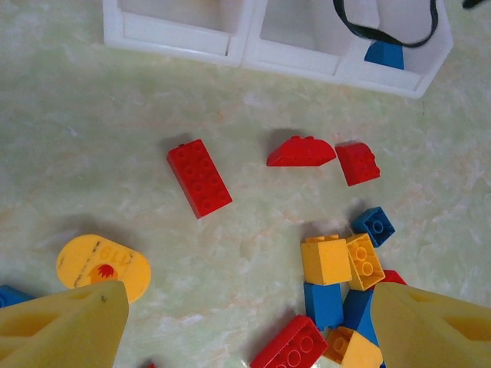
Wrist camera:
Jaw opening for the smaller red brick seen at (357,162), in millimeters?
It's about 38 millimeters across.

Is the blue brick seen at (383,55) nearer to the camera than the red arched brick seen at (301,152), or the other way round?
The red arched brick, by the look of it.

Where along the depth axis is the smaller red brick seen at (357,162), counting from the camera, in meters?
Somewhere near 0.328 meters.

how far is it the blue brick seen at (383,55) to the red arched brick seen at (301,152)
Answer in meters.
About 0.184 meters, straight-line.

